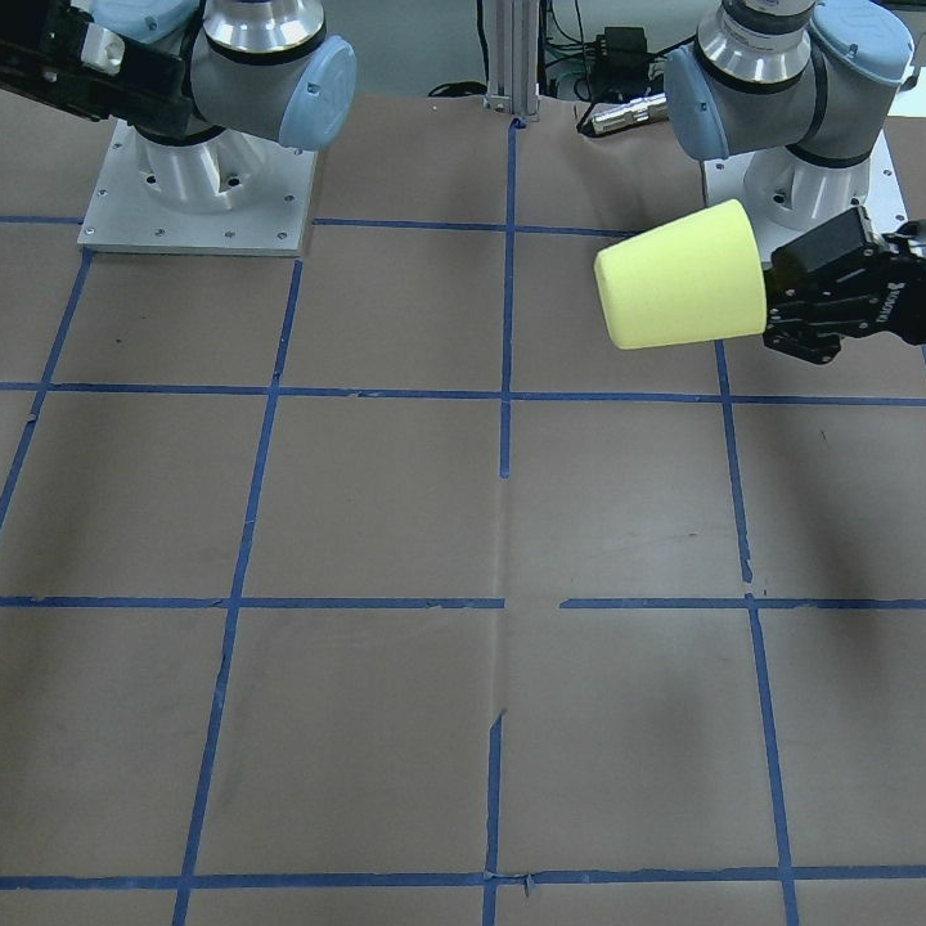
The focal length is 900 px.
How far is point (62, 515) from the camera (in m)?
0.87
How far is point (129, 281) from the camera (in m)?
1.03
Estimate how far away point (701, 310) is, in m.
0.49
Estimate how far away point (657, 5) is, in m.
2.39
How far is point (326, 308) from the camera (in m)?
1.02
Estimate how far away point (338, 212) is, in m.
1.09
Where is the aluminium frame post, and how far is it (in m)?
(513, 26), 1.092 m
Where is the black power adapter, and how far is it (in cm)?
(623, 52), 228.6 cm
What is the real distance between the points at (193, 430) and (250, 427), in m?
0.06
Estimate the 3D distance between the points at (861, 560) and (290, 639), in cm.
55.8
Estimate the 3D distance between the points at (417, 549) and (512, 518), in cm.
9.9
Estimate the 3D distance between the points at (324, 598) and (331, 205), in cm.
51.6
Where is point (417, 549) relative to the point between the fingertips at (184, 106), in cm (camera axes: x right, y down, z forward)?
4.5, 26.2, 41.7
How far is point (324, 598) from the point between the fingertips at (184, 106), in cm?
49.9
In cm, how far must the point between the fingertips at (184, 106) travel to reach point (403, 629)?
50.6
